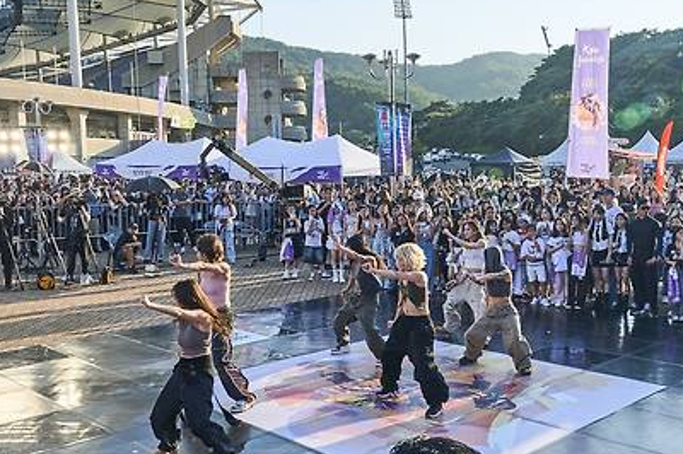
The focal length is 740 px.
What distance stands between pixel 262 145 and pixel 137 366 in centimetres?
1236

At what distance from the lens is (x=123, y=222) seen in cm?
1940

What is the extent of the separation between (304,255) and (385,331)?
5550 mm

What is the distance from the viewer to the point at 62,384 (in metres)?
8.62

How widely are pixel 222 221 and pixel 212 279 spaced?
11.5m

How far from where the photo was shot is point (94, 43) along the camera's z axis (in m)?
80.8

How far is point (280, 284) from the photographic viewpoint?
51.7ft

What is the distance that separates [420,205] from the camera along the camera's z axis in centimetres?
1657

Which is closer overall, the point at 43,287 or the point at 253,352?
the point at 253,352

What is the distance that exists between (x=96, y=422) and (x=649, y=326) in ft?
26.2

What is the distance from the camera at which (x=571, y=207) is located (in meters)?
14.8

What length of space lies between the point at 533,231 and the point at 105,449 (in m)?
8.61

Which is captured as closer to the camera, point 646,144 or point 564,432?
point 564,432

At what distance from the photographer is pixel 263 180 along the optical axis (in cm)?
2038

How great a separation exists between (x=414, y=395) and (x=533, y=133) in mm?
51507

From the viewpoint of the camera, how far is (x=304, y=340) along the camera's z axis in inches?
417

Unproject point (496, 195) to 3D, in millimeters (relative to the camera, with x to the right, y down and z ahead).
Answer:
(5065, -1028, 24225)

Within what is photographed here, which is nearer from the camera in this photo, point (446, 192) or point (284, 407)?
point (284, 407)

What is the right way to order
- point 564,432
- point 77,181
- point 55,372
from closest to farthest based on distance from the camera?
point 564,432
point 55,372
point 77,181

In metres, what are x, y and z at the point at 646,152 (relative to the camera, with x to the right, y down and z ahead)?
(13.13, -3.19, 31.71)

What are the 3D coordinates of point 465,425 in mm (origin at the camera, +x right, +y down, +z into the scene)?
(1149, 1846, 6830)

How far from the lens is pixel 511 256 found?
1336 cm

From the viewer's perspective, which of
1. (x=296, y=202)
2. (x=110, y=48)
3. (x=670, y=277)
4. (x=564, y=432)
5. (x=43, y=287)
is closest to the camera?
(x=564, y=432)
